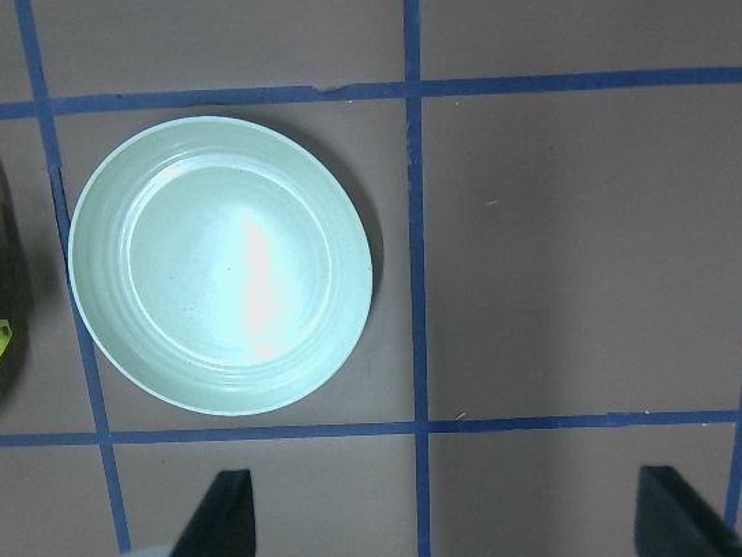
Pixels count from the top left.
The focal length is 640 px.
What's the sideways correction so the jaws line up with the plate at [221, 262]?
Roughly 0.138m to the left.
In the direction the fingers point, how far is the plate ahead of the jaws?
0.283m in the pointing direction.
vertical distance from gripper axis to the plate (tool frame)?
Estimate: 0.023m up.
